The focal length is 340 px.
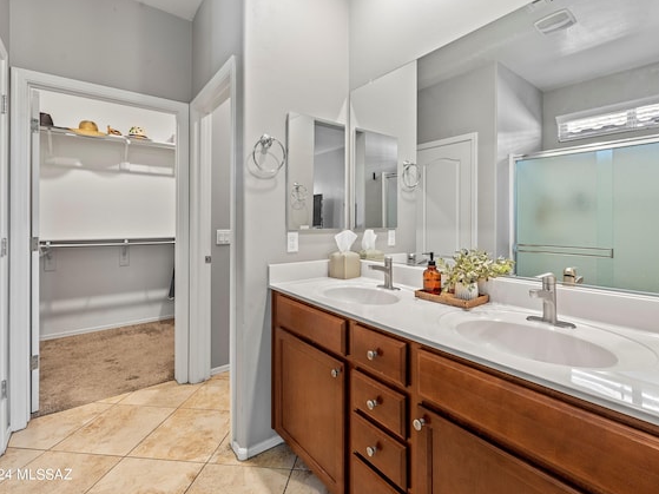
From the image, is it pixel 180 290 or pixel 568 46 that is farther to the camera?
pixel 180 290

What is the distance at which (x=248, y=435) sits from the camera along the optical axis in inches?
70.9

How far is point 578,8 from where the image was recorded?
1.17 metres

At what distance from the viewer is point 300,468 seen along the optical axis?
172cm

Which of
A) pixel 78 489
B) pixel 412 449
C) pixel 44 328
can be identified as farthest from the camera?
pixel 44 328

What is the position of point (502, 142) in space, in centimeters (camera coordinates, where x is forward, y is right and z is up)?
(137, 71, 43)

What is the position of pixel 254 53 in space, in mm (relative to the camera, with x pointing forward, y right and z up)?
(1787, -382, 992)

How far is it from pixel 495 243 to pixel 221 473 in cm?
168

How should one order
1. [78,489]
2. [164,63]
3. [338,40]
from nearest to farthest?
[78,489] → [338,40] → [164,63]

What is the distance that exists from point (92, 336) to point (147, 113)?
2535mm

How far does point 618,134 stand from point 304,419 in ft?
5.33

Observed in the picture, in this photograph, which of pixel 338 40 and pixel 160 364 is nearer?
pixel 338 40

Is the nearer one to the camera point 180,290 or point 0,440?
point 0,440

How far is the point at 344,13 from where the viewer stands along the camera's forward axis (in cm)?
218

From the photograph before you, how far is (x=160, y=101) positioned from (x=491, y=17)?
2163 millimetres

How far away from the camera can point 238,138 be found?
1809 mm

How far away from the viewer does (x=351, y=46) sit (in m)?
2.17

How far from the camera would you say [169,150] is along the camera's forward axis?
4227mm

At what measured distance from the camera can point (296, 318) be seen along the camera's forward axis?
160cm

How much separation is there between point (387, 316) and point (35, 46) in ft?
8.56

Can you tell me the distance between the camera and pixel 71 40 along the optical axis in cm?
225

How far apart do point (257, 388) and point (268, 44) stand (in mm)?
1812

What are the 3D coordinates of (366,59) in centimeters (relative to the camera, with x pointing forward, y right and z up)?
(208, 23, 114)
